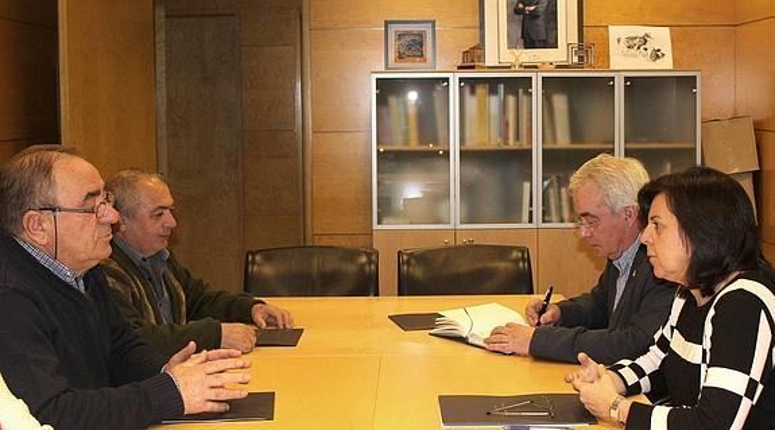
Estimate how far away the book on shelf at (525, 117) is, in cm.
576.2
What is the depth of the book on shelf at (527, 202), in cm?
578.5
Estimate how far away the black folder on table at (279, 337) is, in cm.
341.0
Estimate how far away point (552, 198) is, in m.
5.777
